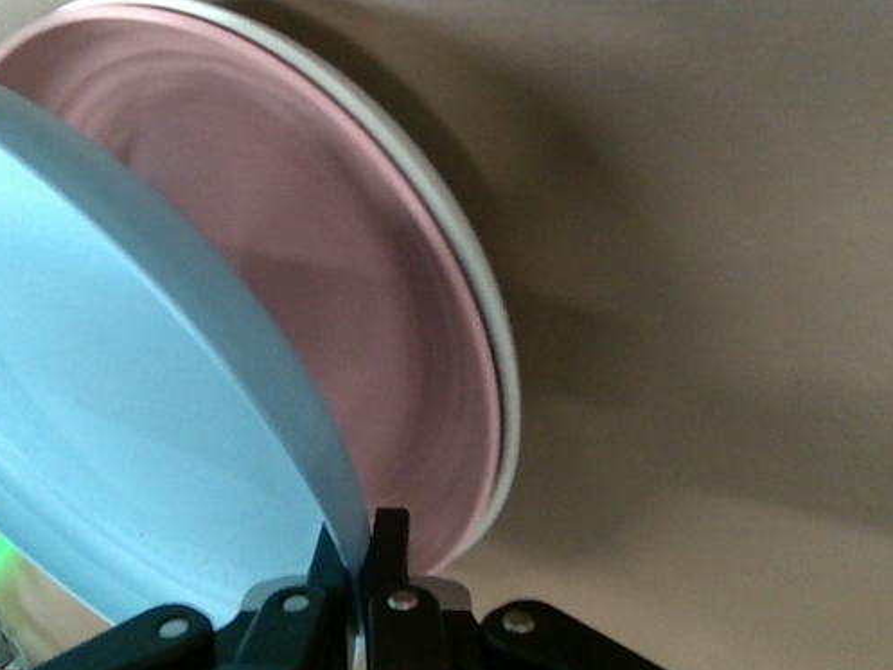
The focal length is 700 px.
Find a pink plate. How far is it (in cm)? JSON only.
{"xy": [268, 164], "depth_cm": 18.3}
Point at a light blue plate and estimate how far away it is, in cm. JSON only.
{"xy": [40, 322], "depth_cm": 17.2}
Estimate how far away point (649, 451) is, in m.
0.19
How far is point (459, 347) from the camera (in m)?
0.17
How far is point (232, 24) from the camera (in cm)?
16.0
